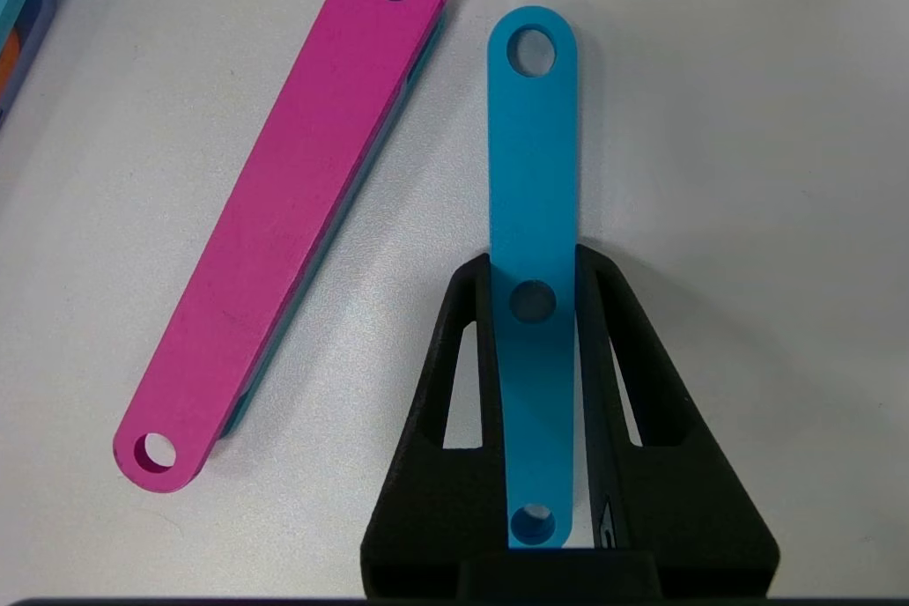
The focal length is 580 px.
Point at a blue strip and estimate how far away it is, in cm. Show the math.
Position in the image: (532, 193)
Edges: (491, 276), (574, 276)
Span in the image = 574 − 491 = 83 px
True span ≈ 1.8 cm
Distance = focal length × true span ÷ span in the image = 580 × 1.8 ÷ 83 = 12.6 cm
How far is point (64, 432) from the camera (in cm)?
13.6
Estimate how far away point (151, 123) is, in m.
0.124
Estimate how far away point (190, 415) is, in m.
0.124
